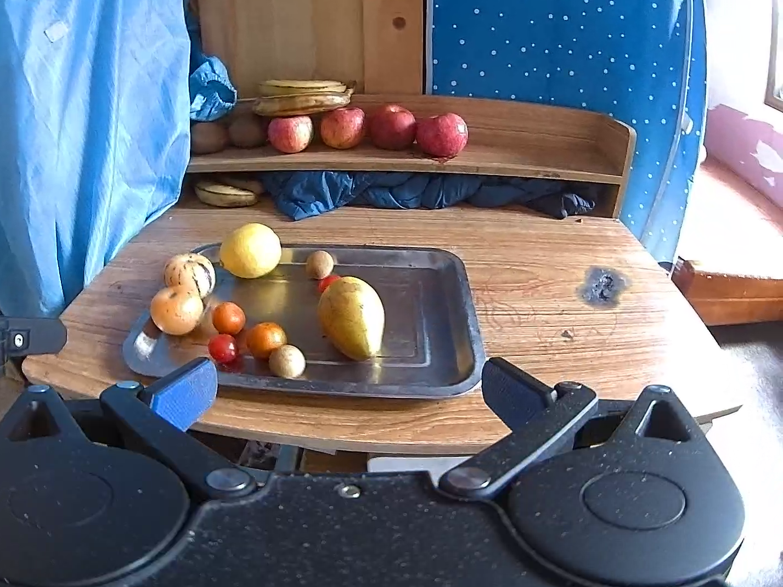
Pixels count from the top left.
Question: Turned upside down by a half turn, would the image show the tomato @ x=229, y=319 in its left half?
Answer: No.

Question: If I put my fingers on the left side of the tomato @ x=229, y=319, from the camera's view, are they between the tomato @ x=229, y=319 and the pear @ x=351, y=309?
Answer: No.

